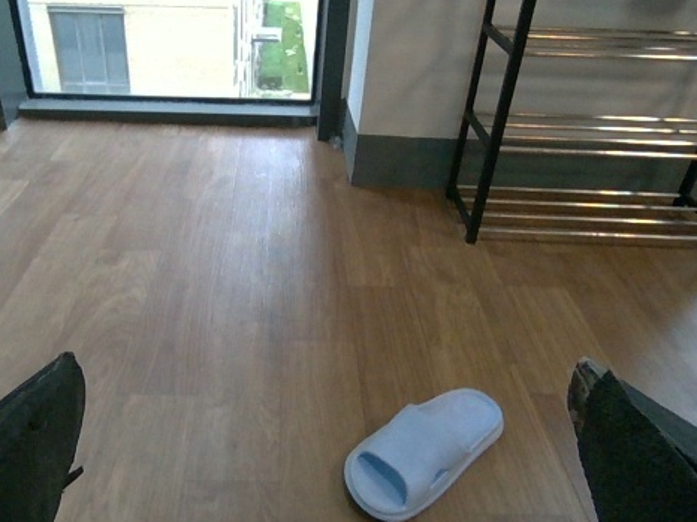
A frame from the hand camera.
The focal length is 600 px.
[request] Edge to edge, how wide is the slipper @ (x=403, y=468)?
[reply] ~3.5 inches
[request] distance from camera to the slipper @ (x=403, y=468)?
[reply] ~23.9 inches
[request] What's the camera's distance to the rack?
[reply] ~45.6 inches
